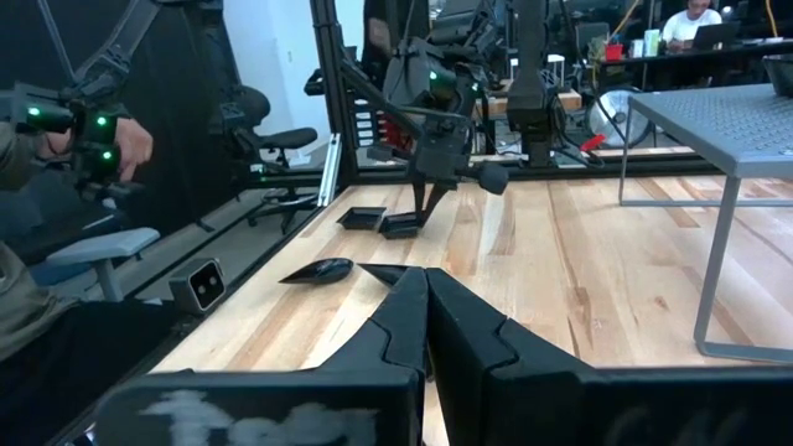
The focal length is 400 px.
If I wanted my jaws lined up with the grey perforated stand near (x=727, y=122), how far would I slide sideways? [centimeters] 26.5 cm right.
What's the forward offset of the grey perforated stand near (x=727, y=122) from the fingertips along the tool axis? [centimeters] 24.5 cm.
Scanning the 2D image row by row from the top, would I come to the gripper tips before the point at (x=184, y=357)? Yes.
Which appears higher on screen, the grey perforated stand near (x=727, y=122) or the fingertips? The grey perforated stand near (x=727, y=122).
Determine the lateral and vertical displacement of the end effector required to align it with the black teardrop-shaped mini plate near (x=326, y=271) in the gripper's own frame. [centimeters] 9.2 cm left, 16.1 cm down.
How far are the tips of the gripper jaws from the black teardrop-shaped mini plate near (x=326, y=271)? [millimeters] 374 mm.
